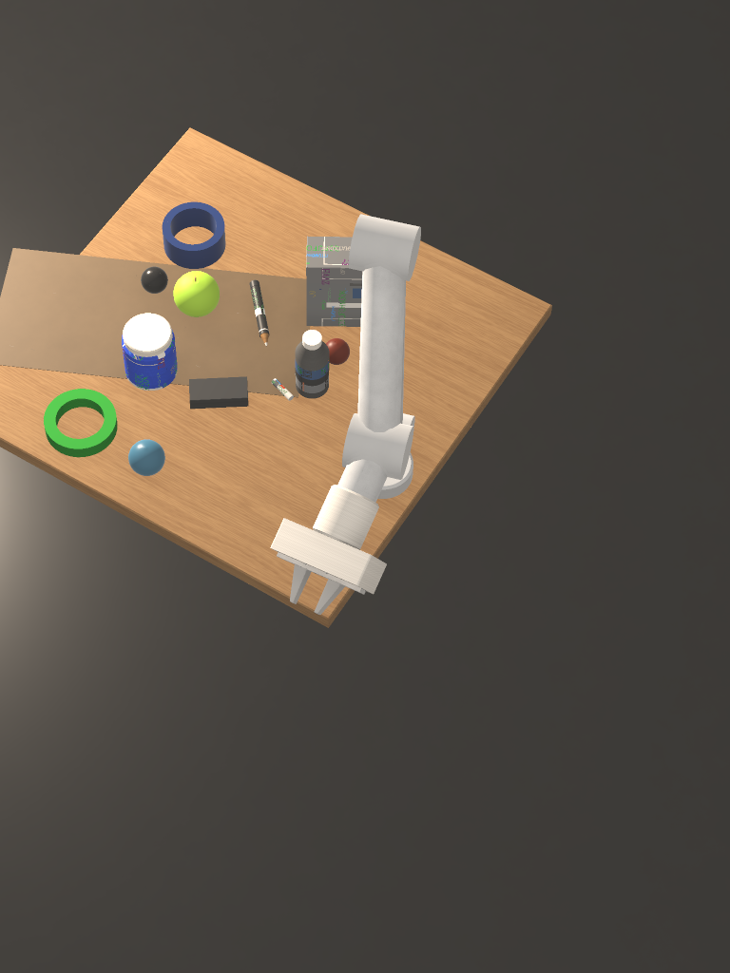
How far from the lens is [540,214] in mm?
4508

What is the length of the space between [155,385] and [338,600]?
476 millimetres

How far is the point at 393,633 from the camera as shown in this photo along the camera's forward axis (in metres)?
3.985

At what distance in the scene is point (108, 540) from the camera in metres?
4.078

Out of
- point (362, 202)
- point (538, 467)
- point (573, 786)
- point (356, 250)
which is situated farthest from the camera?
point (362, 202)

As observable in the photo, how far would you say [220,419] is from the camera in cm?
346.6

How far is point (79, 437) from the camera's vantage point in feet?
11.295

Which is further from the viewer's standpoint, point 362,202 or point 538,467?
point 362,202

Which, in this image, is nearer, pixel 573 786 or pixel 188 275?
pixel 188 275

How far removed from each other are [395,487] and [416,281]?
422 mm

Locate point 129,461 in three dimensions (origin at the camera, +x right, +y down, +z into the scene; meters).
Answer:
(-0.362, -0.039, 3.380)

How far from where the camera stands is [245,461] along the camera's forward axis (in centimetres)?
342.5

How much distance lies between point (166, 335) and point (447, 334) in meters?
0.465

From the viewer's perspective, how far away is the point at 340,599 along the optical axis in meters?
3.298

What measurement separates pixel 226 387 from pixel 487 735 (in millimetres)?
846

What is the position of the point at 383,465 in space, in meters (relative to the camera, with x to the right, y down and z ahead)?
(0.024, -0.028, 2.877)

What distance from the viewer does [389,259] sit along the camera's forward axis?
283.1 cm

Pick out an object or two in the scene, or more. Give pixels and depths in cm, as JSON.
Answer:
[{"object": "bottle", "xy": [312, 366], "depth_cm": 341.3}, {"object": "ball", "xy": [154, 279], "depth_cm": 355.8}]
